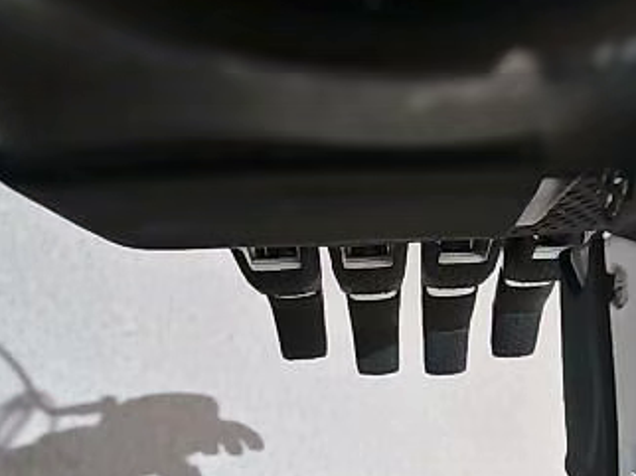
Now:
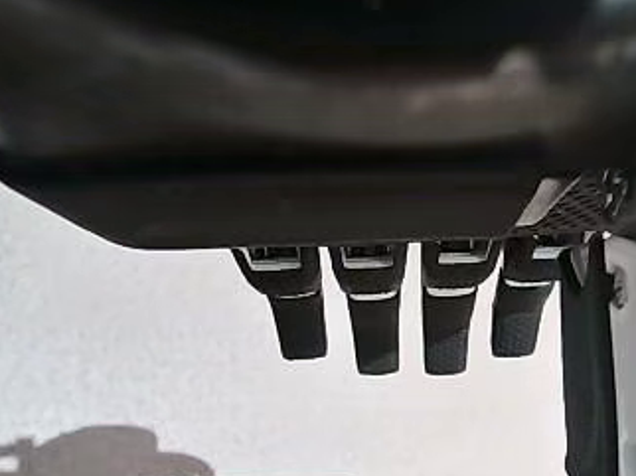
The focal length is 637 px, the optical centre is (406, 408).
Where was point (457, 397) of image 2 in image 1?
out of view
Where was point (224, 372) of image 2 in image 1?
[305, 445]
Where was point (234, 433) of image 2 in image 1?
out of view
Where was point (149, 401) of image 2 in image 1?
[229, 473]
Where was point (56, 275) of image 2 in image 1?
[154, 342]
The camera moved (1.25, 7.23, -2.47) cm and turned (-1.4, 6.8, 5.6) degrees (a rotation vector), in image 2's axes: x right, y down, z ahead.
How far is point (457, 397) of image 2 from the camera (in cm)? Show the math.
In image 1: out of view, so can't triangulate
Depth by eye: about 82.5 cm
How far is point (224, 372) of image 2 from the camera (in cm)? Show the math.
In image 1: (305, 445)
Lens distortion: small
Without the rotation = (305, 445) rotated by (1.4, -6.8, -5.6) degrees = (229, 444)
Parallax in y = 444 - 372 = 72 px
Pixels from centre = 444 - 408 = 36 px
Depth = (focal length * move down - pixels from centre * move ahead) / parallax = (637 * 7.23 - 36 * (-2.47)) / 72 = (4605.51 - (-88.92)) / 72 = 4694.43 / 72 = 65.2 cm
